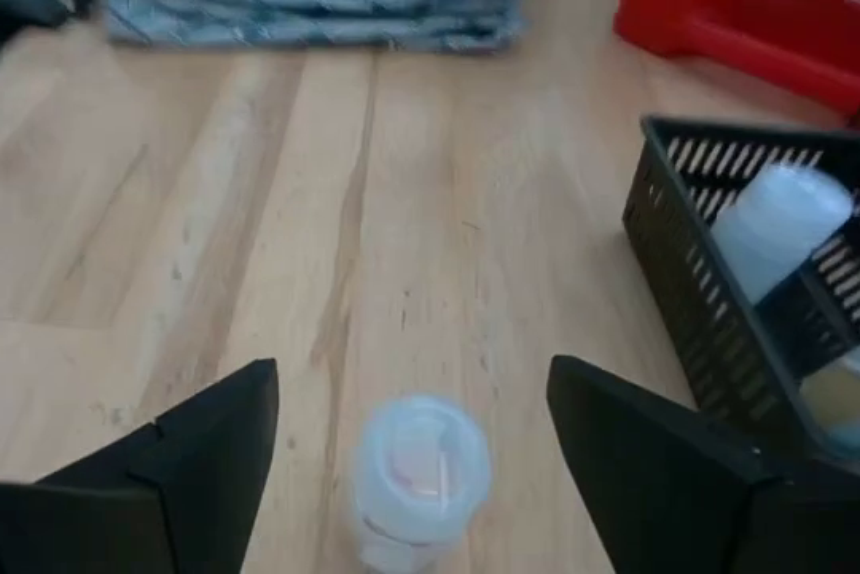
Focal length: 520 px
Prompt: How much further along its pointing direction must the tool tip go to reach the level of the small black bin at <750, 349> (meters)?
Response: 0.052 meters ahead.

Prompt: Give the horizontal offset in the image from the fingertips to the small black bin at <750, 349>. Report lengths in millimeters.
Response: About 113 millimeters right.

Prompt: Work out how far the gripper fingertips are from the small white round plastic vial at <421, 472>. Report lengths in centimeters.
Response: About 2.7 centimeters.

